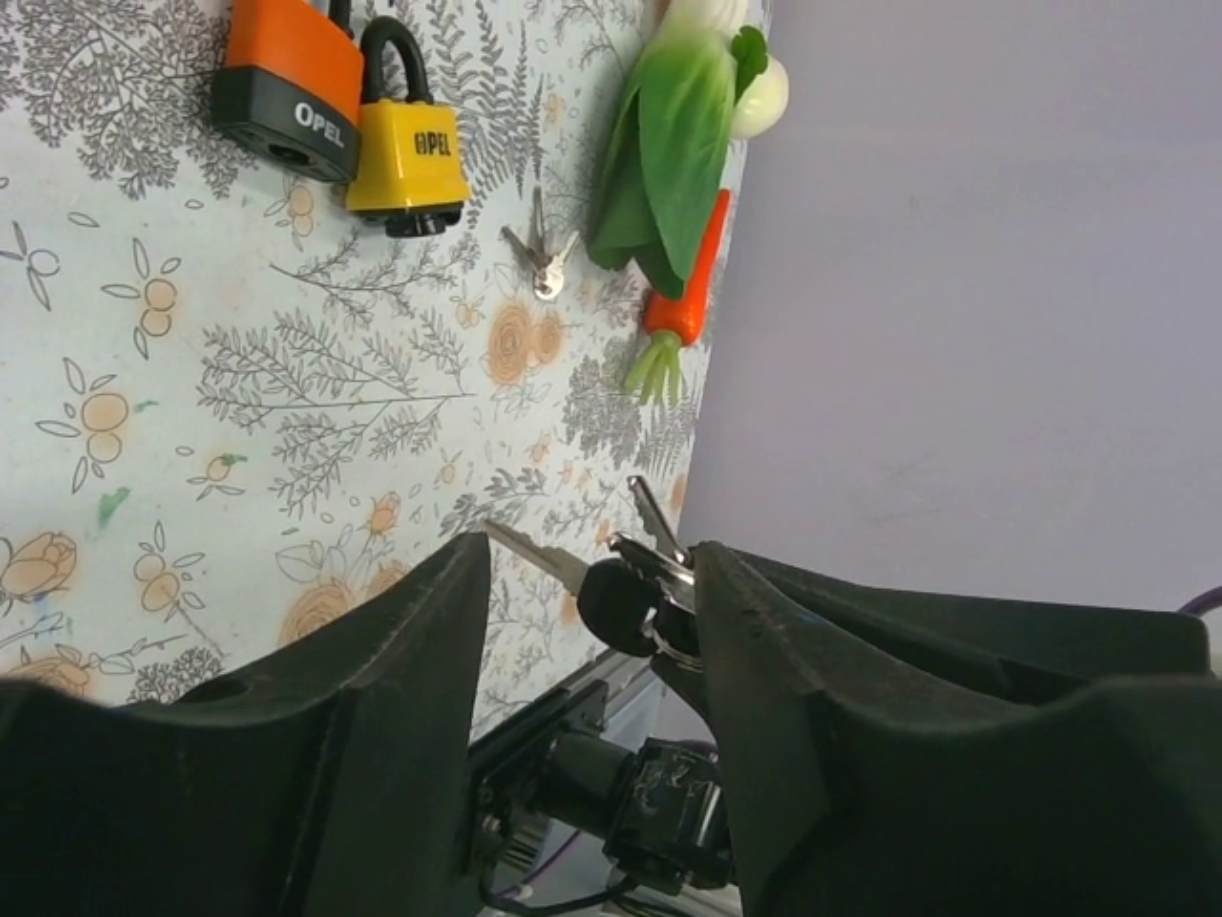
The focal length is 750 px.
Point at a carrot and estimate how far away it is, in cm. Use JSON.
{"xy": [673, 323], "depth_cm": 53.1}
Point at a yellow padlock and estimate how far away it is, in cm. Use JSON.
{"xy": [409, 186], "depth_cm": 25.5}
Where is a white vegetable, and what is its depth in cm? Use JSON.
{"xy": [760, 106], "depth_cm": 54.5}
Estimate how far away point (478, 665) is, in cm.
14.3
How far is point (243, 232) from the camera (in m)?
0.23
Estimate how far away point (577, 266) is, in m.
0.44
